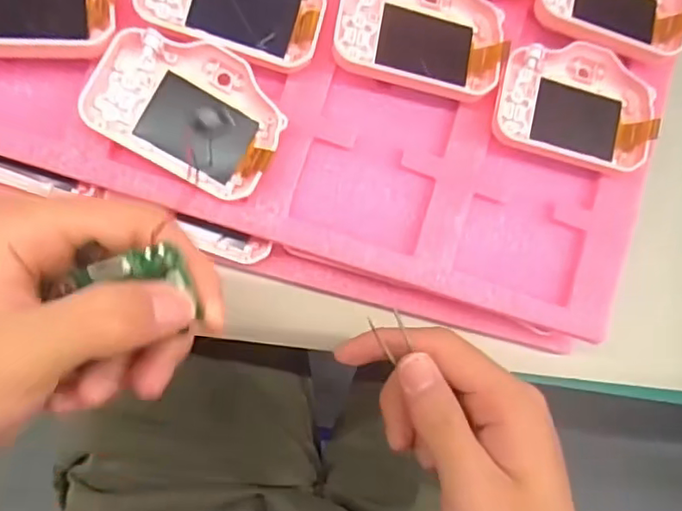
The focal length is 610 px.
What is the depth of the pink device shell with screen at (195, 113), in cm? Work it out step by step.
Edges: (100, 60), (272, 155)
Actual size ~ 9.2 cm
Apparent size = sqrt((272 - 100)**2 + (155 - 60)**2) = 196 px
Distance from the camera = focal length * actual size / apparent size = 610 * 9.2 / 196 = 28.6 cm
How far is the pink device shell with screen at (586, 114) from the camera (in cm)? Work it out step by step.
Edges: (493, 119), (660, 119)
Actual size ~ 8.8 cm
Apparent size = 660 - 493 = 167 px
Distance from the camera = focal length * actual size / apparent size = 610 * 8.8 / 167 = 32.1 cm
